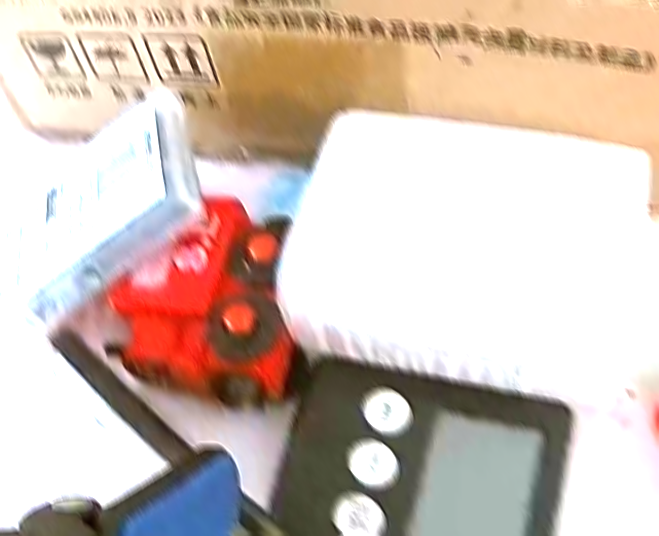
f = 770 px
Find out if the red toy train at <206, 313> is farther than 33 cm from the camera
no
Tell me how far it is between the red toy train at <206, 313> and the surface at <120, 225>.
3.2 cm
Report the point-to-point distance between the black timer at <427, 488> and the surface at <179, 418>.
7.0 cm
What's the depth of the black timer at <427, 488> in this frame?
17.6 cm
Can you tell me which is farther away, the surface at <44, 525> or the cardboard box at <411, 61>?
the cardboard box at <411, 61>
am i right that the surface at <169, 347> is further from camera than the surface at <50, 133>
no
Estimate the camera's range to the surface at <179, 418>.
20.2 cm
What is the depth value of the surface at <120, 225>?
19.1 cm
